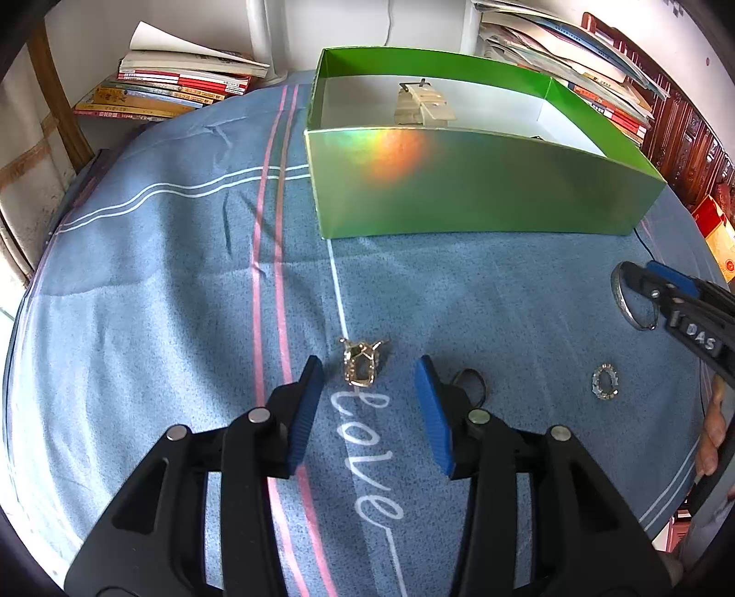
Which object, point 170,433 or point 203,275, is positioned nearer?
point 170,433

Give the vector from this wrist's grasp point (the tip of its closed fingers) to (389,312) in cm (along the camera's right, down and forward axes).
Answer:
(1.2, -2.4, 1.3)

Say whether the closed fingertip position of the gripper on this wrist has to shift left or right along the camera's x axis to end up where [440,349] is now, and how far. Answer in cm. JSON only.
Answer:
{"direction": "right", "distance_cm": 3.6}

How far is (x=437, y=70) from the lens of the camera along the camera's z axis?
22.7cm

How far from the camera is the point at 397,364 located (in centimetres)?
13.0

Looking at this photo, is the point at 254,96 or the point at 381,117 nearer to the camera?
the point at 381,117

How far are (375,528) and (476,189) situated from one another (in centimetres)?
17.2

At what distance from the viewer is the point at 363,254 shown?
0.16 metres

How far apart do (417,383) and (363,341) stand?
3.5cm

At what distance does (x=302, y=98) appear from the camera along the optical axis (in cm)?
27.8

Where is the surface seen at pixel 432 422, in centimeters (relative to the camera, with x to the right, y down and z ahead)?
(2.2, 4.4, 8.6)

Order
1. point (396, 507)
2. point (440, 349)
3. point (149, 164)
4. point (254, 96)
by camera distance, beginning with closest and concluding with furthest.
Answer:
1. point (396, 507)
2. point (440, 349)
3. point (149, 164)
4. point (254, 96)

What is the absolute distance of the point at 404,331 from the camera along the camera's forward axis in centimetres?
13.9

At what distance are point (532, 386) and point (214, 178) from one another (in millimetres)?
274

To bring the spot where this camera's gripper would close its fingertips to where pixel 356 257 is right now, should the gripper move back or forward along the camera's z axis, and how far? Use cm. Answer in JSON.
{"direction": "forward", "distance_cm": 3.0}

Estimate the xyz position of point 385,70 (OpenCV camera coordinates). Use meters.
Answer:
(0.019, -0.230, 0.227)

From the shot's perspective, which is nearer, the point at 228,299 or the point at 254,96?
the point at 228,299

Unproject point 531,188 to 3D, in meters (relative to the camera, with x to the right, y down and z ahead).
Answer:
(0.094, -0.059, 0.134)

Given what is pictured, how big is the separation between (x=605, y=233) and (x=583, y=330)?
0.11 m

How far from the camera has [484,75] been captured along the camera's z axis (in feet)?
0.74

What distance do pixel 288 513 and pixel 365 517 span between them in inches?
1.34

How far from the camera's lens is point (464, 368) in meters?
0.13

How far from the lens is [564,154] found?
0.363ft

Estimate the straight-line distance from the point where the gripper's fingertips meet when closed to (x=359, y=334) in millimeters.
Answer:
16

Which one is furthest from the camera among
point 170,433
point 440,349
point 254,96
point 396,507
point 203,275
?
point 254,96

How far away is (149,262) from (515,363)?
0.24 m

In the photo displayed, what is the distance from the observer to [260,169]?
0.673 ft
